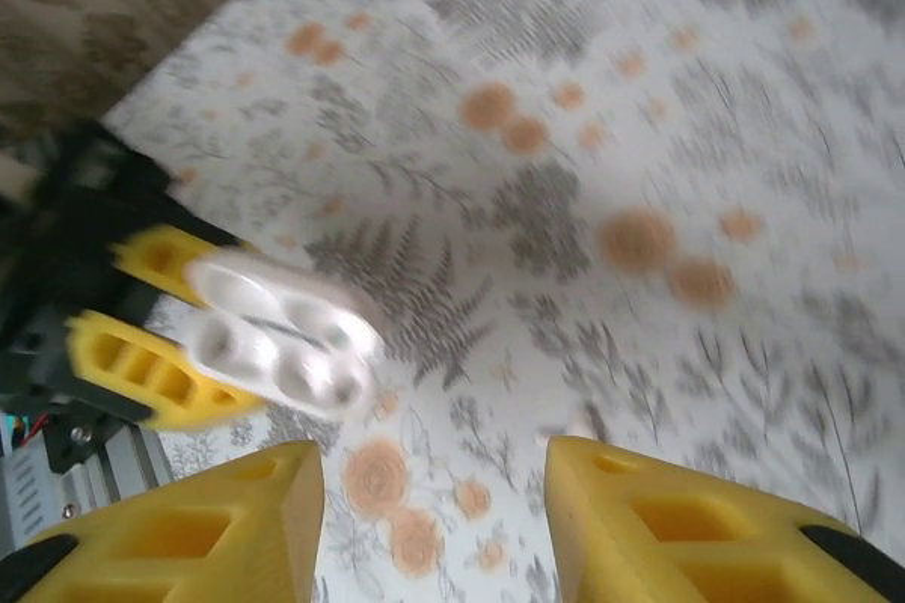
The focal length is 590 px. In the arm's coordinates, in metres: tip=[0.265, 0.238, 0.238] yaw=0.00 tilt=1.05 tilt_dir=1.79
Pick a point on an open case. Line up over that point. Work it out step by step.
Open case: pixel (284, 339)
Going straight down, the gripper lands at: (600, 560)
Gap right in the picture ≈ -0.064 m
Gap up in the picture ≈ 0.051 m
Picture right, in the arm's axes = (cos(yaw), sin(yaw)) = (cos(0.00), sin(0.00)) = (1.000, 0.000)
Picture up, in the arm's axes = (-sin(yaw), cos(yaw)) = (0.000, 1.000)
Move = gap right × picture right + gap up × picture up = -0.064 × (1.000, 0.000) + 0.051 × (0.000, 1.000) = (-0.064, 0.051) m
Target = tip + move = (0.265, 0.238) + (-0.064, 0.051) = (0.201, 0.289) m
Length of the move = √((-0.064)² + 0.051²) = 0.082 m
Lined up before the move (within 0.02 m)? 0.082 ≥ 0.02, so no
